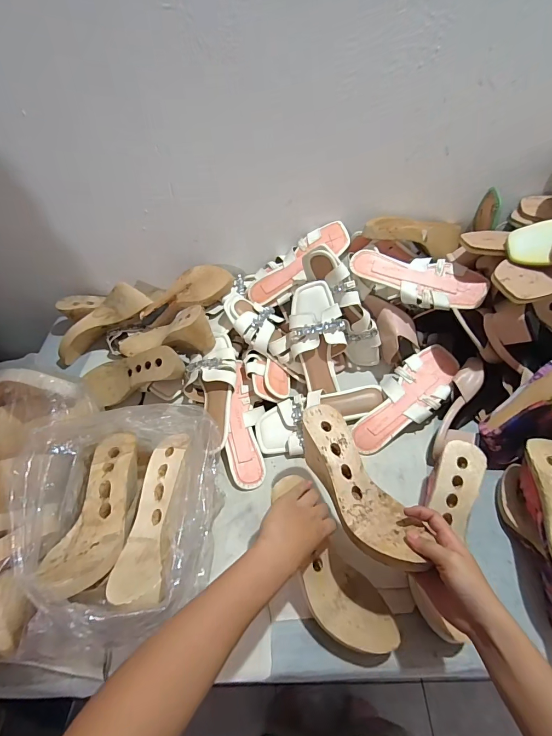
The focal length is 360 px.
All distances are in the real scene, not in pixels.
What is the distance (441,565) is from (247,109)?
0.723m

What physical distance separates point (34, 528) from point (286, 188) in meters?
0.674

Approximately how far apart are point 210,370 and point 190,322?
9.2 centimetres

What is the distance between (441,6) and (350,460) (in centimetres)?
63.0

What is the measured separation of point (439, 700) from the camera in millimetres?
921

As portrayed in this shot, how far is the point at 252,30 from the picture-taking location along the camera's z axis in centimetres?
54.3

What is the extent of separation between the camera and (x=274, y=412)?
0.659 m

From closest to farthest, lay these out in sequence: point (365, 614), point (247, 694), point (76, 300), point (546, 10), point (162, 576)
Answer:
point (162, 576) → point (365, 614) → point (546, 10) → point (76, 300) → point (247, 694)

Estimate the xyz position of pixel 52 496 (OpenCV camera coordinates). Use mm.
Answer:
(-284, 163, 461)

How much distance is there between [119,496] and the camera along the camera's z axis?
0.489 m

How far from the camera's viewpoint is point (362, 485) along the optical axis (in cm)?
48.1

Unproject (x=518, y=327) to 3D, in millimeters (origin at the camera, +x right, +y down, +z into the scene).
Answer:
(375, -62, 562)

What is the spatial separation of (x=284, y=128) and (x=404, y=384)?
0.503 meters

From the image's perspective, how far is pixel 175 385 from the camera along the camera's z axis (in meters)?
0.714

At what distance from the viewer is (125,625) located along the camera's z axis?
0.360 meters

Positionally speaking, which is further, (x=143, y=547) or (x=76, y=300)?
(x=76, y=300)

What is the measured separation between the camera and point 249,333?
0.688 meters

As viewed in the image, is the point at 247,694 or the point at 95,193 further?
the point at 247,694

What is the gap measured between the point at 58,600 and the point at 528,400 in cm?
64.4

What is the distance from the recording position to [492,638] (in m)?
0.344

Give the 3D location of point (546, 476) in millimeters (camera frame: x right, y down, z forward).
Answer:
(366, 147, 491)

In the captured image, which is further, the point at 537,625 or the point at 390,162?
the point at 390,162

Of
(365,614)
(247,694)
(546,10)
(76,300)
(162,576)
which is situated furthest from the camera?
(247,694)
